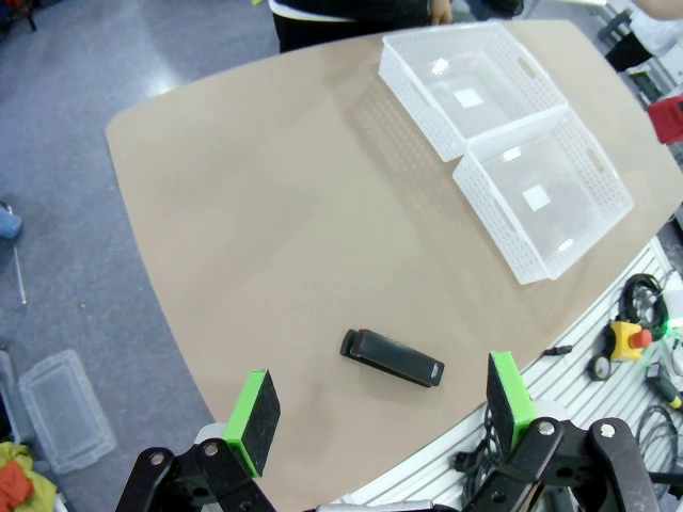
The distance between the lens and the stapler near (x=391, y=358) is 41.2 centimeters.
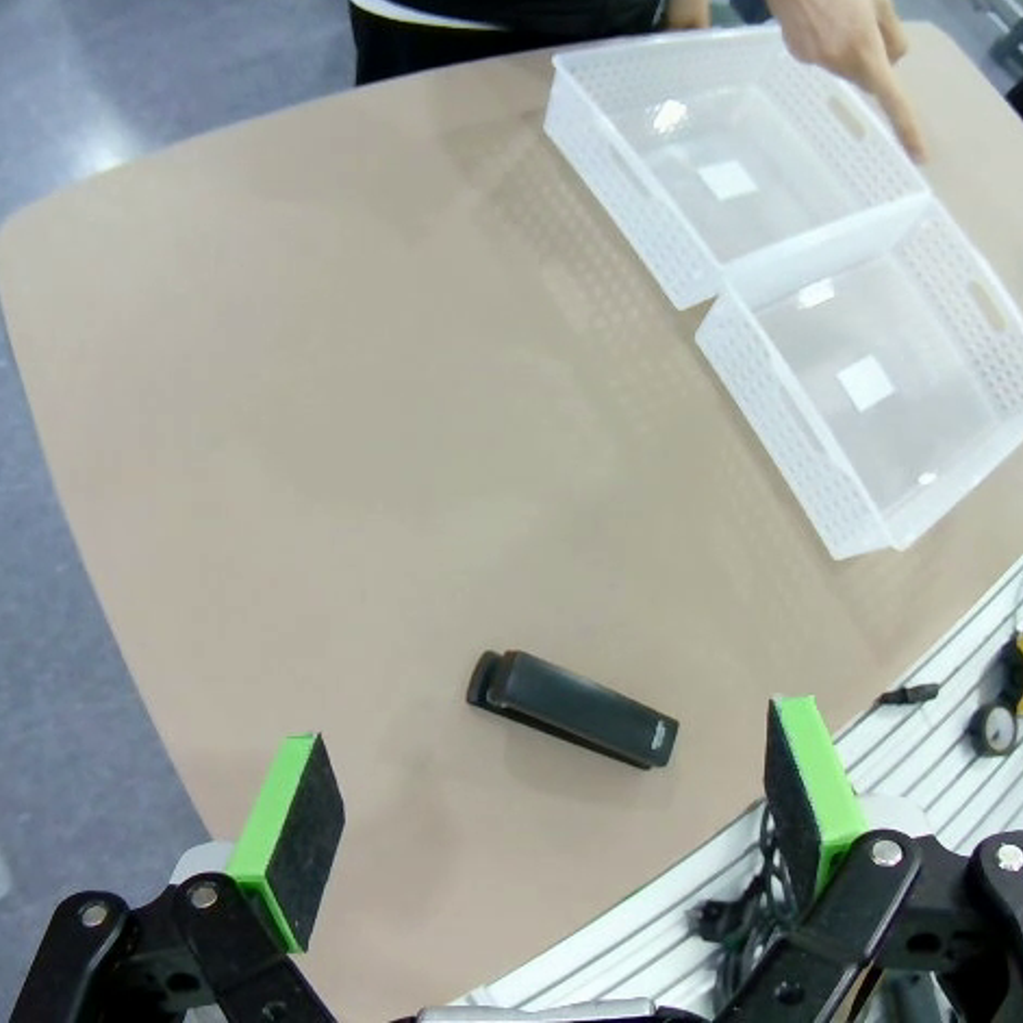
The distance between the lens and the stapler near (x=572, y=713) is 41.1 centimeters.
